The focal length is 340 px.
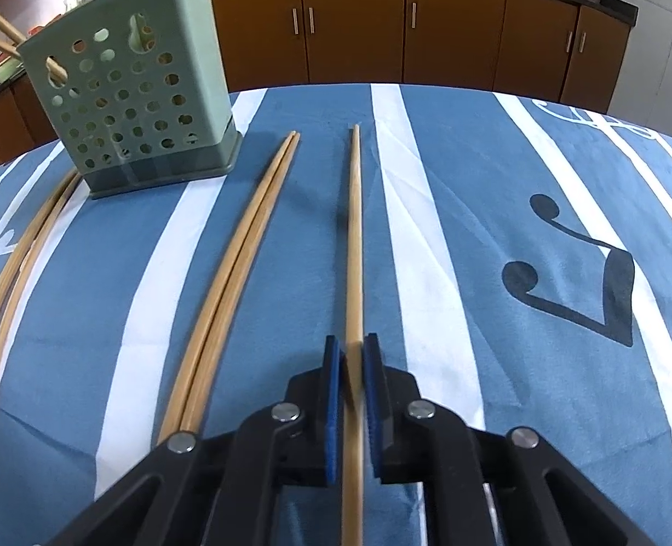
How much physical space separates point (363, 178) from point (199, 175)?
11.2 cm

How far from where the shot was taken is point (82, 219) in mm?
201

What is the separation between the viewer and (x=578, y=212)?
0.180 metres

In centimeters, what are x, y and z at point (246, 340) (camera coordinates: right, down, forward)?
(-3.8, 2.9, 13.9)

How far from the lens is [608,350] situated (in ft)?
0.395

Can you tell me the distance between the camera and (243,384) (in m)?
0.127

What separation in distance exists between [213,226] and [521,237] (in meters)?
0.174

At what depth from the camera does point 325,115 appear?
0.258 m

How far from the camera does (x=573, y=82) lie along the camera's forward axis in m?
1.120

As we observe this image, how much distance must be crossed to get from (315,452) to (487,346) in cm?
9.4

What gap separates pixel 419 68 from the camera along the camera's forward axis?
116.2cm

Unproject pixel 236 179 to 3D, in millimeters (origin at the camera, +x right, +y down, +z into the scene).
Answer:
(-66, -61, 210)

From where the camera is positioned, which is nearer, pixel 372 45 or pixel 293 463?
pixel 293 463

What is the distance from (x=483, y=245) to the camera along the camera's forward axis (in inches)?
6.49

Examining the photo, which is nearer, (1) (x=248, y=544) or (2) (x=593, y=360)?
(1) (x=248, y=544)

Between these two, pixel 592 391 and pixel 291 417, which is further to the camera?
pixel 592 391

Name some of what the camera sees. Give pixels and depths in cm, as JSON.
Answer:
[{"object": "single chopstick", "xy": [354, 236], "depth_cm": 16.8}, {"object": "cabinets", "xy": [350, 28], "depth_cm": 102.3}]

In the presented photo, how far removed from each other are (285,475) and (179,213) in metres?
0.175
